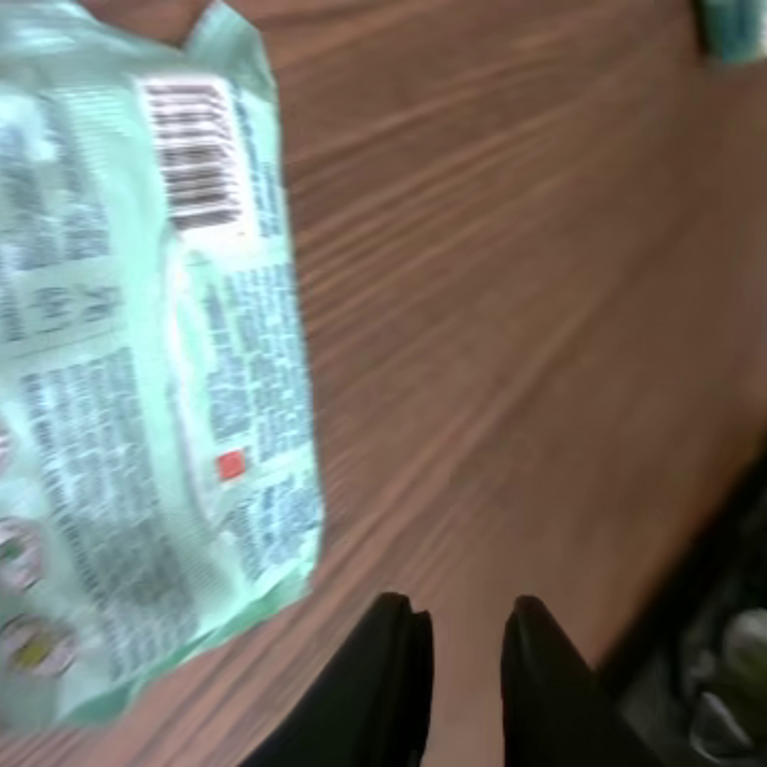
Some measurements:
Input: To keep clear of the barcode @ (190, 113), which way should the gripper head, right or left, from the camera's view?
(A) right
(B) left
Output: (A)
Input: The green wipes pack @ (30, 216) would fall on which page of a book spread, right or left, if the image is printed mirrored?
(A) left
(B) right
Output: (B)
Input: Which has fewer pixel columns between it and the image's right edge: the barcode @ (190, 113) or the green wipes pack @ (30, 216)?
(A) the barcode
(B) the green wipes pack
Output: (A)
